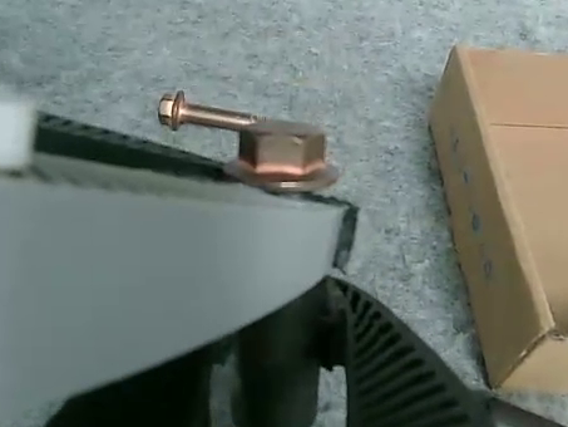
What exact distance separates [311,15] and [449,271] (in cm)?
21.3

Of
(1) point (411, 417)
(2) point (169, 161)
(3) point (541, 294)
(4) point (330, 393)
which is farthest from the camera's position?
(4) point (330, 393)

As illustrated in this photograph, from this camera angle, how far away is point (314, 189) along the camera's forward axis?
0.10 meters

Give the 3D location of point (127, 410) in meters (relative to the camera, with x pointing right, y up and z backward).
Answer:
(-0.023, -0.029, -0.087)

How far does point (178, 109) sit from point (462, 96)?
13.8 cm

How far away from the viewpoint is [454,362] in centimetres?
22.0

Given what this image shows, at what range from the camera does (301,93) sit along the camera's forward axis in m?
0.32

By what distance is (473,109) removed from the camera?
24.2 centimetres

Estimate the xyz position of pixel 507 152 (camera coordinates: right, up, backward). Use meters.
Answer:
(0.121, 0.033, -0.299)

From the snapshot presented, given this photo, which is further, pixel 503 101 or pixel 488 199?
pixel 503 101

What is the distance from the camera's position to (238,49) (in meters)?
0.34

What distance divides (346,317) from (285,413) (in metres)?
0.03

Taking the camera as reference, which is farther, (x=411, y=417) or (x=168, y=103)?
(x=168, y=103)

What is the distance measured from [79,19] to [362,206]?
21.6cm

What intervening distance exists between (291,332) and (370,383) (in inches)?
0.85

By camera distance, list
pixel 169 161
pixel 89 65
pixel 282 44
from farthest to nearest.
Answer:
pixel 282 44 > pixel 89 65 > pixel 169 161

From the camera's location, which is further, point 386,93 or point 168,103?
point 386,93

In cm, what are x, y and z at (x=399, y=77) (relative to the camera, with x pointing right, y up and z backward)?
(7.1, 8.3, -33.9)

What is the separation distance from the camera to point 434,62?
1.156ft

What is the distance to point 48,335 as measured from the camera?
5.7cm

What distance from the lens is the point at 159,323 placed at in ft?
0.22

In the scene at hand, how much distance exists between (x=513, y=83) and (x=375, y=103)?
0.07 meters

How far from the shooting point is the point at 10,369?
0.178ft
